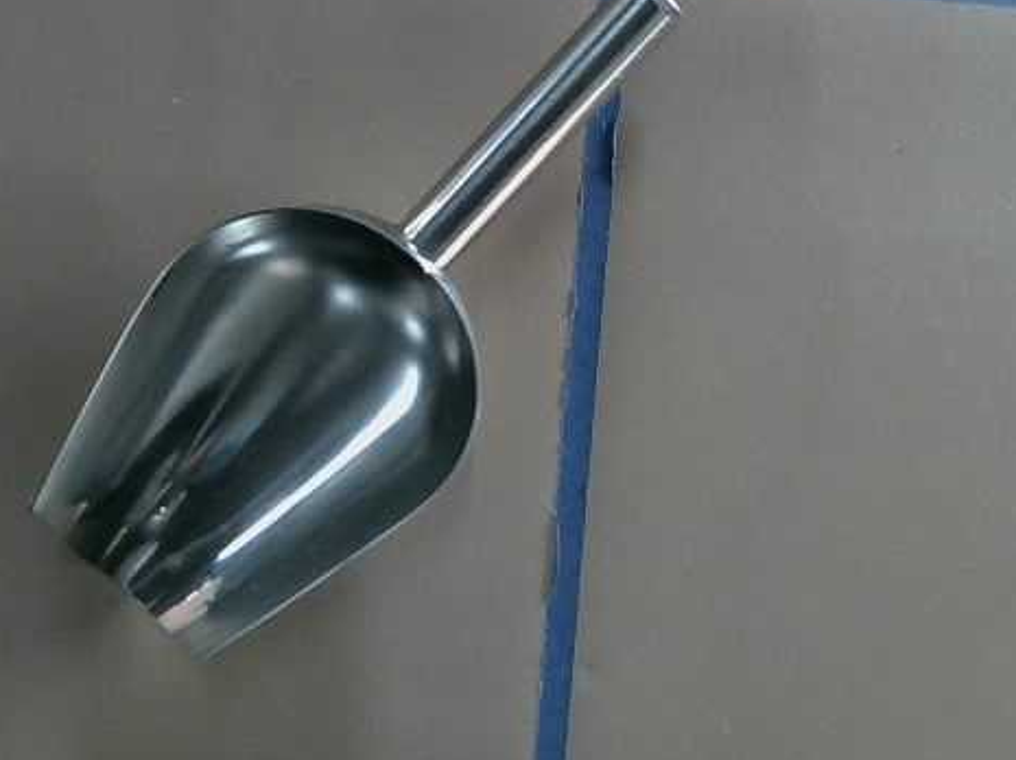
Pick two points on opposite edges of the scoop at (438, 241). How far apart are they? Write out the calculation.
Physical size ≈ 23.4 cm
Edges: (107, 574), (675, 5)
Size in the image = √((675 − 107)² + (574 − 5)²) = 804 px
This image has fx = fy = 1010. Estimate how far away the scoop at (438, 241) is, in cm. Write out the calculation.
Depth = focal length × physical size / size in the image = 1010 × 23.4 / 804 = 29.4 cm
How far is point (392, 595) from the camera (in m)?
0.320
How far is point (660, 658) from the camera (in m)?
0.324
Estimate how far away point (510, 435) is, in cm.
32.0
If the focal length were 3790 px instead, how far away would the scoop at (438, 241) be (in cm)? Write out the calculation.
Depth = focal length × physical size / size in the image = 3790 × 23.4 / 804 = 110.3 cm
